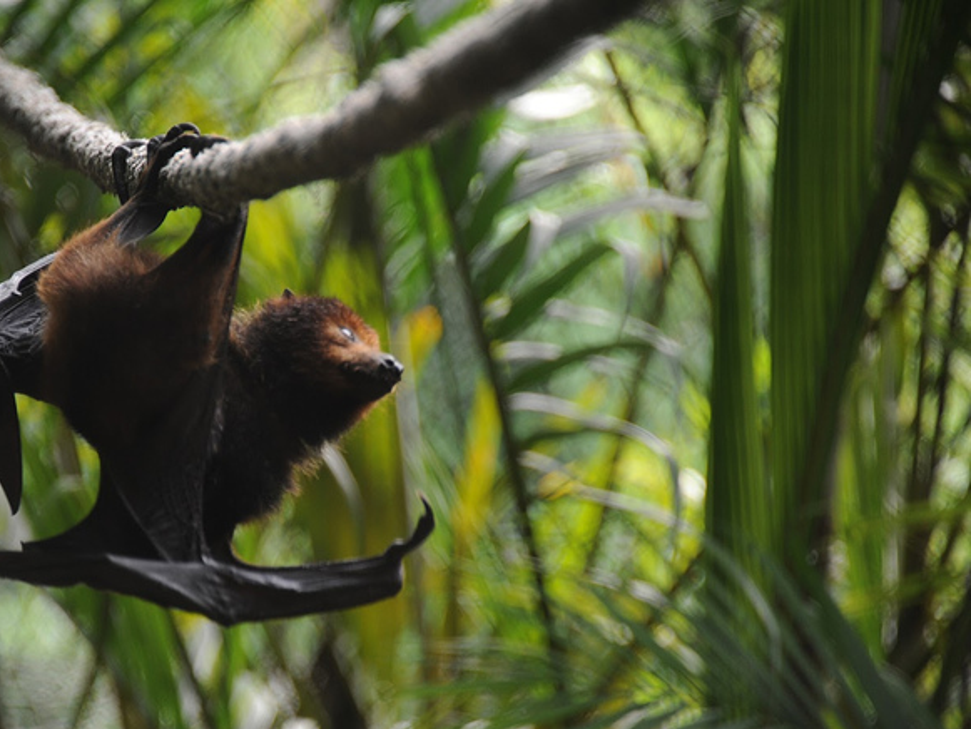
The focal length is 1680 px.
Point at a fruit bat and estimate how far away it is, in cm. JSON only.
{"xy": [172, 410], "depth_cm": 71.2}
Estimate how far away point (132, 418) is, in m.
0.71
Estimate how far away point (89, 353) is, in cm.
68.0
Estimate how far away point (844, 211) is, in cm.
76.3
